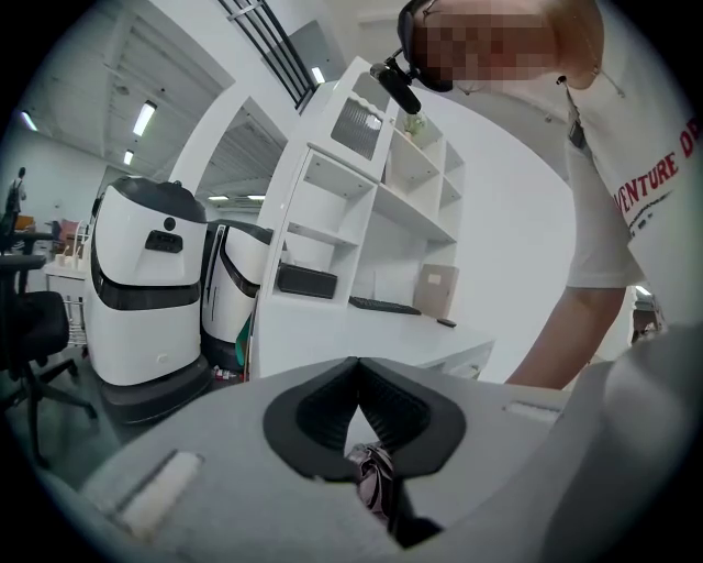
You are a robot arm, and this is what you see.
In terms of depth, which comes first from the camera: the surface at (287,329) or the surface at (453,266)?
The surface at (287,329).
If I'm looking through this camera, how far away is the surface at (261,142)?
About 183.0 centimeters.
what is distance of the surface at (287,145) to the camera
About 162.9 centimeters.
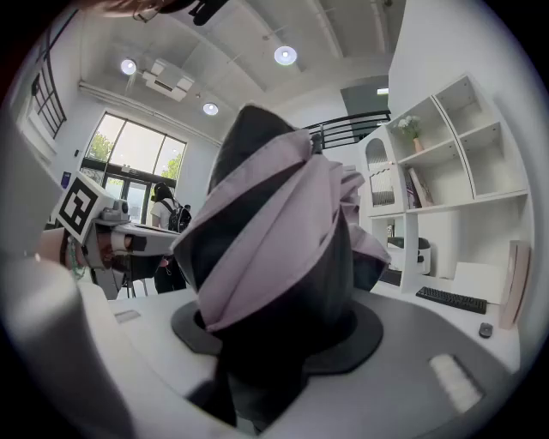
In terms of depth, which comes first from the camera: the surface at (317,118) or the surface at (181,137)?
The surface at (317,118).
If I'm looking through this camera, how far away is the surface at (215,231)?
About 6.3 centimeters.
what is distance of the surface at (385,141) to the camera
About 66.6 centimeters.
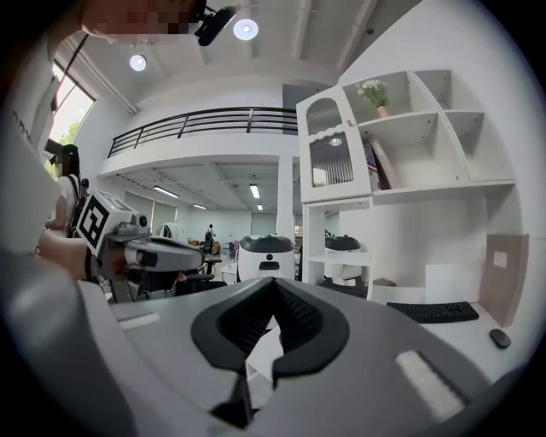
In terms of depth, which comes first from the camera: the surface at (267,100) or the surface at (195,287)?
The surface at (195,287).
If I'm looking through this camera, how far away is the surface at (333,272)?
About 106.4 centimeters.
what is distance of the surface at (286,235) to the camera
About 178.9 centimeters.
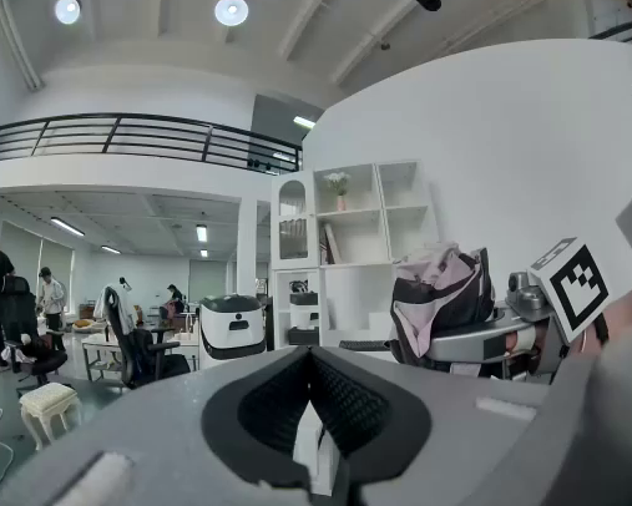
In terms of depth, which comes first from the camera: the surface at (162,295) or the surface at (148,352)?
The surface at (148,352).
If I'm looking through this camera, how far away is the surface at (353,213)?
About 111.6 centimeters.
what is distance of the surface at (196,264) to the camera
About 452.3 centimeters.
